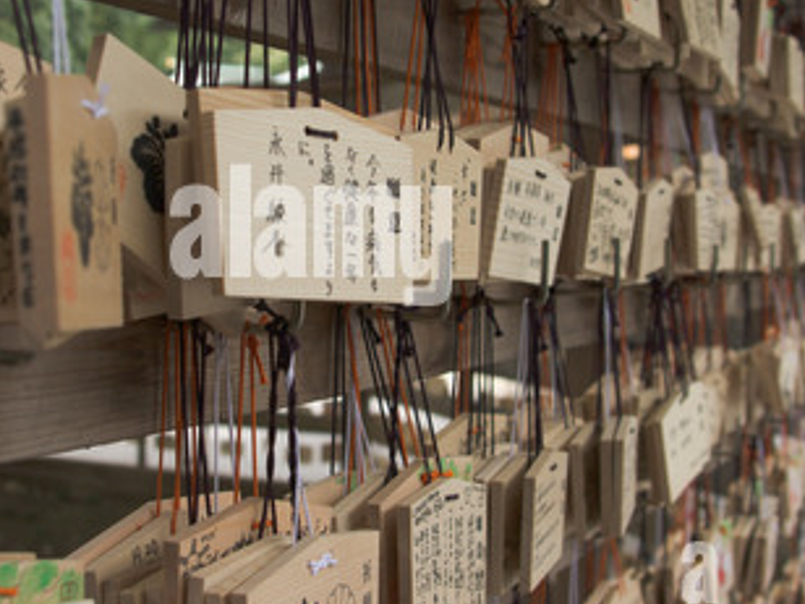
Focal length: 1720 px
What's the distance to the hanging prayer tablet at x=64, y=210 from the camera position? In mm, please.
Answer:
629 mm
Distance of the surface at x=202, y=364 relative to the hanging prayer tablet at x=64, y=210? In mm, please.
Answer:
218 mm
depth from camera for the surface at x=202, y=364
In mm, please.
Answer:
833 mm
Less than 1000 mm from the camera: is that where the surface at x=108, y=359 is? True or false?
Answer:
true
